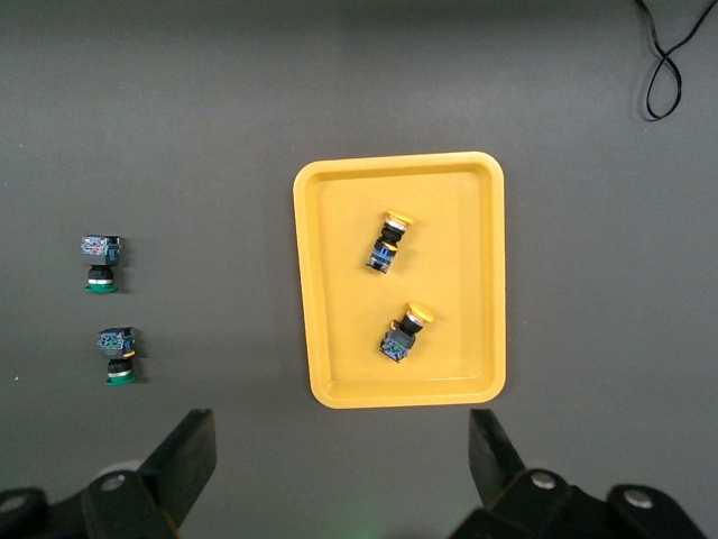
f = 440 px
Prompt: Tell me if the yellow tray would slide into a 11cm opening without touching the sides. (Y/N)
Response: N

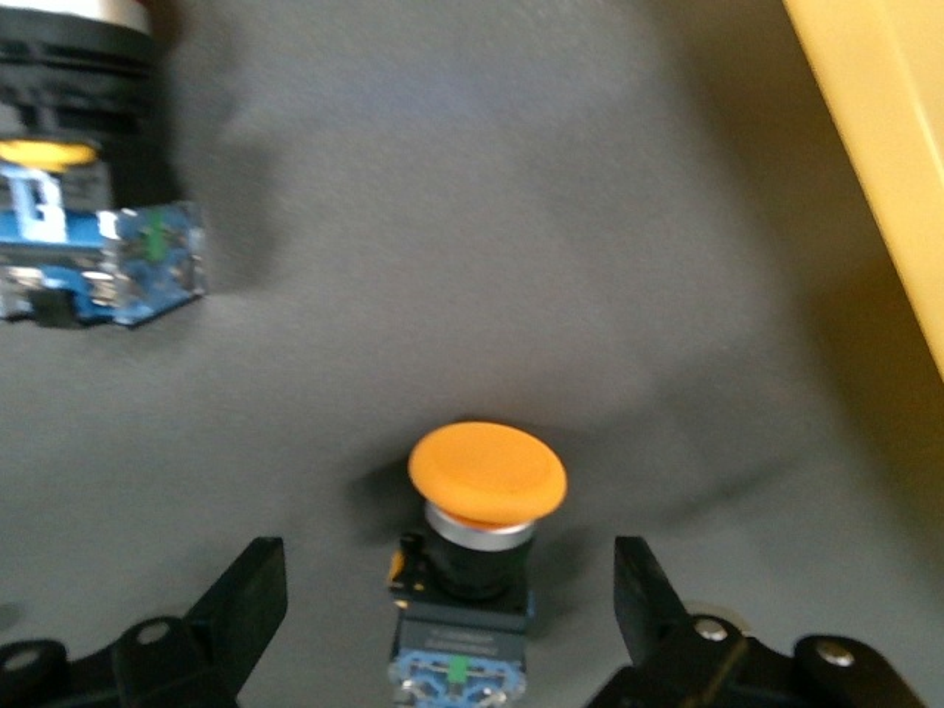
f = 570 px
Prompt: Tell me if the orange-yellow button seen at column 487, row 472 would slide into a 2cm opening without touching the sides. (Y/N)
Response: N

